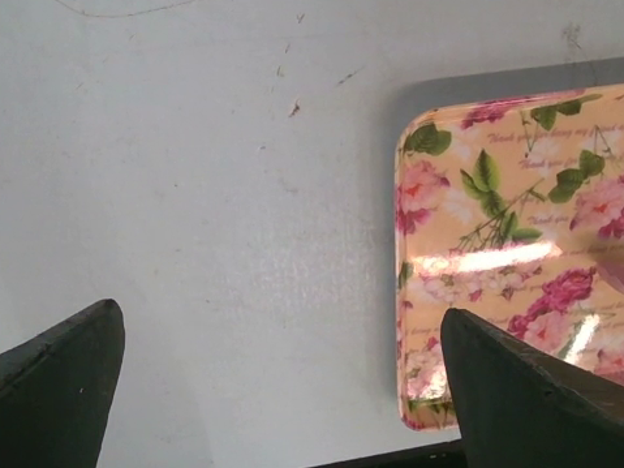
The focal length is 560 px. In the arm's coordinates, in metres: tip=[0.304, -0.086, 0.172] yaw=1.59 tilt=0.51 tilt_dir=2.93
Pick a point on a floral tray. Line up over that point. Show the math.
Floral tray: pixel (549, 180)
Spot straight below the gripper: (242, 170)
Error right in the image ≈ 0.176 m
Error up in the image ≈ -0.011 m
Image right, in the arm's axes = (cos(yaw), sin(yaw)) = (cos(1.59), sin(1.59)) = (-0.019, 1.000)
Image up, in the arm's axes = (-sin(yaw), cos(yaw)) = (-1.000, -0.019)
Move = error right × image right + error up × image up = 0.176 × (-0.019, 1.000) + (-0.011) × (-1.000, -0.019) = (0.008, 0.176) m
Goal = tip + move = (0.304, -0.086) + (0.008, 0.176) = (0.312, 0.090) m
Distance to move = √(0.008² + 0.176²) = 0.176 m
Lined up to begin with (within 0.02 m)? 0.176 ≥ 0.02, so no
